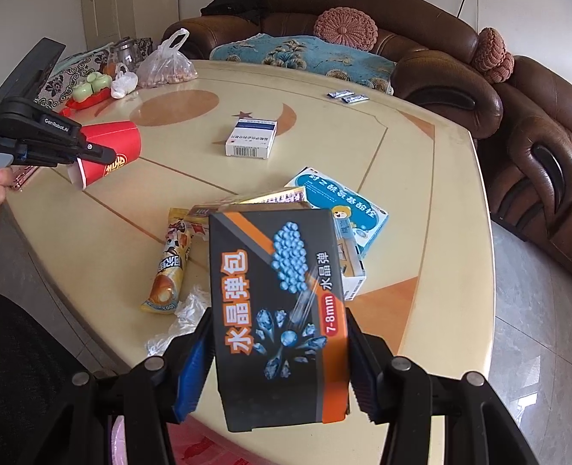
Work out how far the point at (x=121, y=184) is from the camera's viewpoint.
12.4 inches.
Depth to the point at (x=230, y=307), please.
3.6 inches.
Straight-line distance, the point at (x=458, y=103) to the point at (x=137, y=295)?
45.5 inches.
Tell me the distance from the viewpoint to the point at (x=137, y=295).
8.5 inches.
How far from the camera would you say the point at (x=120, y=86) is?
20.6 inches.
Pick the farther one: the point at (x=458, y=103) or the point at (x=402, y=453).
The point at (x=458, y=103).
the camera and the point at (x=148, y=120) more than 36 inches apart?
No.
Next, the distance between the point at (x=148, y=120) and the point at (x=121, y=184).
8.2 inches.
